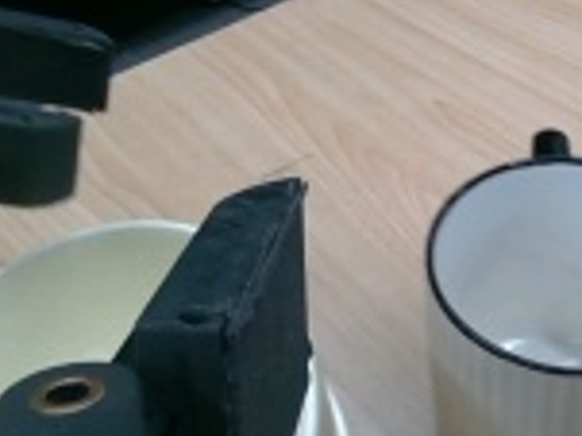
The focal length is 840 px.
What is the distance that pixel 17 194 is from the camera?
0.208 m

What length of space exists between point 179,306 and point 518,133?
38.4 cm

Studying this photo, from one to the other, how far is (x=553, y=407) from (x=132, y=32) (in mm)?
1407

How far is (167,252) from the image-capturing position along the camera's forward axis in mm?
228

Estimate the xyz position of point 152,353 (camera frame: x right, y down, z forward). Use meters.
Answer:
(-0.011, 0.011, 0.072)

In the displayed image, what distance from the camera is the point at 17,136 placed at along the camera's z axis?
0.199 meters

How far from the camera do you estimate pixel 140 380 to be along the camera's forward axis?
7.2 centimetres

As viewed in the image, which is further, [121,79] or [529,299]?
[121,79]

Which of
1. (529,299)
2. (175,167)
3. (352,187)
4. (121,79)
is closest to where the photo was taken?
(529,299)

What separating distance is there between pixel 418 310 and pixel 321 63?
206 millimetres

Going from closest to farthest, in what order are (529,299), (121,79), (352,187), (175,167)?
(529,299) → (352,187) → (175,167) → (121,79)

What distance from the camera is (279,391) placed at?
8.6 cm

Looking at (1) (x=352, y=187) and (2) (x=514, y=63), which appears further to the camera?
(2) (x=514, y=63)

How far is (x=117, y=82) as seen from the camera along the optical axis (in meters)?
0.527

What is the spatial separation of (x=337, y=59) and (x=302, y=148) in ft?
0.284

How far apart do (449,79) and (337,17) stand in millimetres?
106

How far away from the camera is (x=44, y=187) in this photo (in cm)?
20.8

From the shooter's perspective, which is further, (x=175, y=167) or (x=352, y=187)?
(x=175, y=167)

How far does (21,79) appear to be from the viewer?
0.806ft

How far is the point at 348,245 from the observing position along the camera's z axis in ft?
1.284

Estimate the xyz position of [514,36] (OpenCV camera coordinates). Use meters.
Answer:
(0.139, -0.112, 0.501)

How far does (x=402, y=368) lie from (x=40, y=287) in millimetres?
153

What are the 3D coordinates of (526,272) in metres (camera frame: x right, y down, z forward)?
(0.084, 0.019, 0.289)
